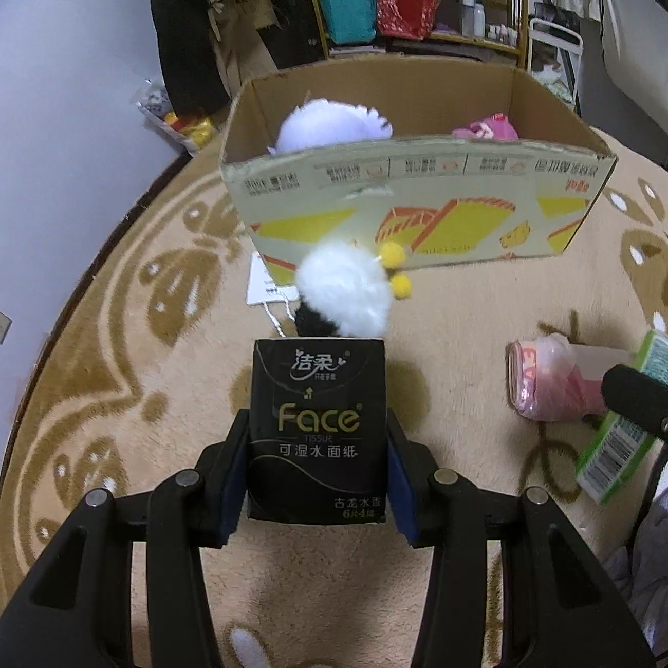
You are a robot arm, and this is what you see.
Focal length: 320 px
Input: Is the pink plush or the black tissue pack the nearer one?
Output: the black tissue pack
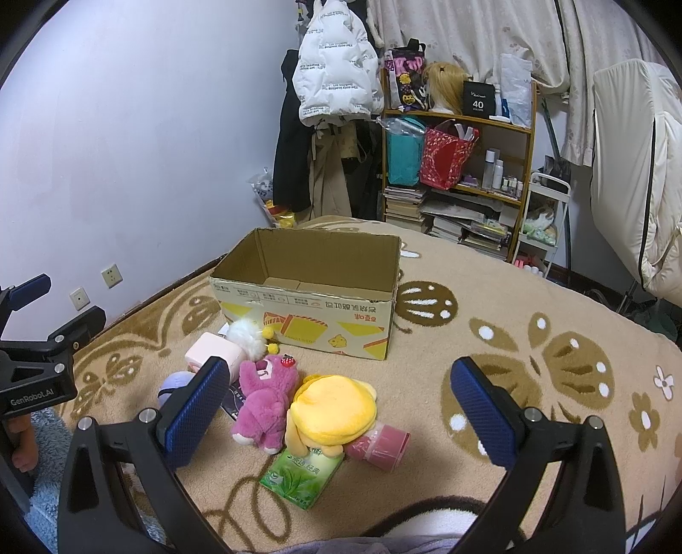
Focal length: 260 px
Input: Is the pink bear or the rack seen at 505,139 the nearer one?
Output: the pink bear
